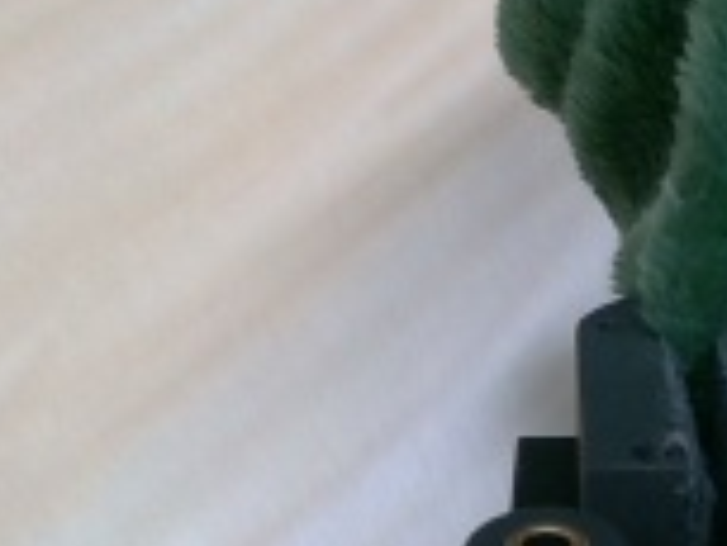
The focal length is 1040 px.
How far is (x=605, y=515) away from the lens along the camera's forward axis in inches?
3.01

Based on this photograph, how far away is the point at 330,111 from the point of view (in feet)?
0.752

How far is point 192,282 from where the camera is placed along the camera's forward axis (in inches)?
8.24

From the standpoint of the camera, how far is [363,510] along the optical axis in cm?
17.8

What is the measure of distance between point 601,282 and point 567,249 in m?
0.010

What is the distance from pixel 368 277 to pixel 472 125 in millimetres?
43

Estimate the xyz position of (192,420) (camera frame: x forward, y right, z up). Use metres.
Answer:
(0.192, -0.029, -0.026)

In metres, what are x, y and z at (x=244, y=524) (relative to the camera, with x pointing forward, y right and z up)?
(0.180, -0.019, -0.042)

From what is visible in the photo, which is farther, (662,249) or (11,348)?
(11,348)

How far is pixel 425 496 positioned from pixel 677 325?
90 mm

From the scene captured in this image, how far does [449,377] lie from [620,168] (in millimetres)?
72

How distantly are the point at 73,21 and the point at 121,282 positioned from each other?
2.91 inches

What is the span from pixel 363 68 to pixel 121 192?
2.25 inches

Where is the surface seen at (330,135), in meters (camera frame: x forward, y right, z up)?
(0.225, -0.006, 0.029)

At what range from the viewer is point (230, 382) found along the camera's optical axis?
0.642 ft

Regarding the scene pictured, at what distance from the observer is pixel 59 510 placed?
0.187 meters

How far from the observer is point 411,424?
0.185m

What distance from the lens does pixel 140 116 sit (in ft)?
0.771

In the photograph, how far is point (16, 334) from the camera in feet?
0.682
